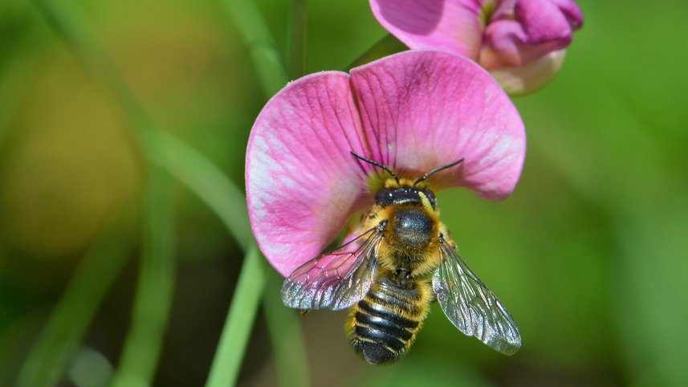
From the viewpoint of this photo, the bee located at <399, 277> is 11.0 centimetres away.
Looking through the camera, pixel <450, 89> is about 9.7 centimetres away.
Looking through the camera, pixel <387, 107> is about 9.9 centimetres away.
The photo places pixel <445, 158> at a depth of 10.3 centimetres.
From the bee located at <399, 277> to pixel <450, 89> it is 1.8 centimetres.
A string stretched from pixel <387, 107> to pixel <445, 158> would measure 0.7 centimetres.
